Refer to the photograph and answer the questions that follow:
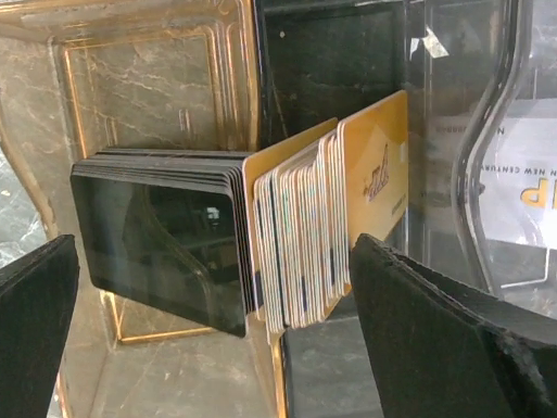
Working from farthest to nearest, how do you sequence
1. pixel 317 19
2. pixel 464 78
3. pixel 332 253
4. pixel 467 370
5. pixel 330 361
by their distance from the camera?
pixel 330 361 → pixel 464 78 → pixel 317 19 → pixel 332 253 → pixel 467 370

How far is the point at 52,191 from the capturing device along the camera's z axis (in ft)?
0.65

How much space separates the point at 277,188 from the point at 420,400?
0.229 ft

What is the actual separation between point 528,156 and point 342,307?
0.355 ft

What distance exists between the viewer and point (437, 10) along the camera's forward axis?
21.0 cm

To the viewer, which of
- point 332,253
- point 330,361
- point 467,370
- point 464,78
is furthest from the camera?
point 330,361

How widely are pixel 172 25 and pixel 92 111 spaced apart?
0.163ft

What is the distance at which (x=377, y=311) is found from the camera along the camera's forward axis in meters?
0.13

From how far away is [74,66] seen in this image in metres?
0.19

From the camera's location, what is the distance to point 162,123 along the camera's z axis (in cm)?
20.0

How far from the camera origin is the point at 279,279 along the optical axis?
0.516 ft

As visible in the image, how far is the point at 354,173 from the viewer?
168mm

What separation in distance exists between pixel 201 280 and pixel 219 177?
0.04 m

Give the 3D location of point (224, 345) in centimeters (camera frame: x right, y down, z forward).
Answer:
(-2.8, 7.0, 24.0)

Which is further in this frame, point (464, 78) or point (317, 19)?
point (464, 78)

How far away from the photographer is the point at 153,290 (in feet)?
0.57

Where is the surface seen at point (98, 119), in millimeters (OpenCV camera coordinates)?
(-78, -39, 194)

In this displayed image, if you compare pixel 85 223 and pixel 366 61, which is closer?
pixel 85 223

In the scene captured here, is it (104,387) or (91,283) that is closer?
(91,283)

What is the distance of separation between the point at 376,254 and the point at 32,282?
0.288 ft

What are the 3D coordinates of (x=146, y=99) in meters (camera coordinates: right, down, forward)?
(-0.057, -0.047, 0.196)

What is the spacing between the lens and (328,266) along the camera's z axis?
166mm

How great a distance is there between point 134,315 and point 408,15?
187mm
